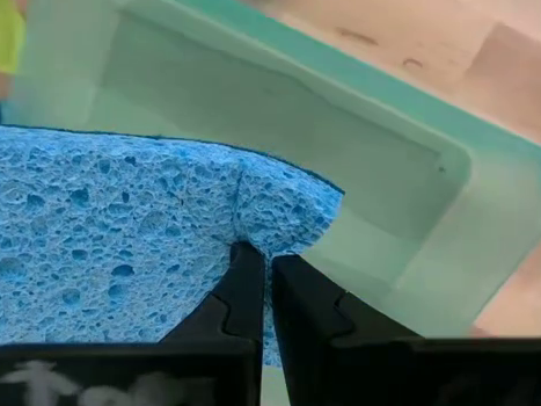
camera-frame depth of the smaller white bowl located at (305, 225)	Not in the image.
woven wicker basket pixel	Not in frame.
